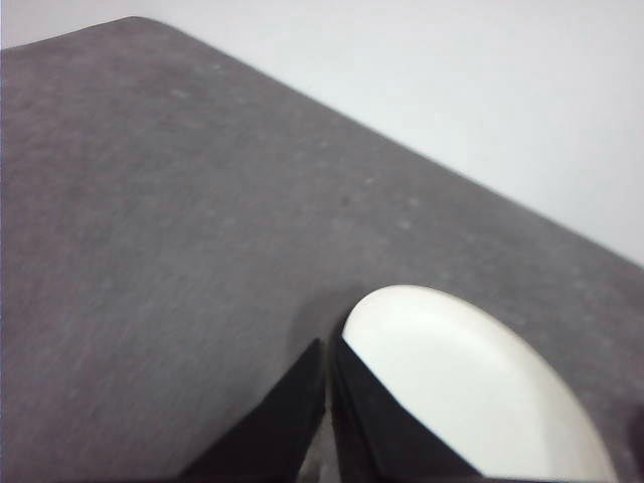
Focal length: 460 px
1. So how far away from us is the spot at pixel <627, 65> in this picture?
~64.3 cm
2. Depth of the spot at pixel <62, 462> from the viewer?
~18.6 cm
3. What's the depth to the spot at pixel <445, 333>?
~36.9 cm
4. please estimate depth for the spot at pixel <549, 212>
~77.6 cm
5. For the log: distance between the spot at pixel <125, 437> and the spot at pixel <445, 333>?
~24.7 cm
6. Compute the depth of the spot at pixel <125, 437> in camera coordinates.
~20.5 cm
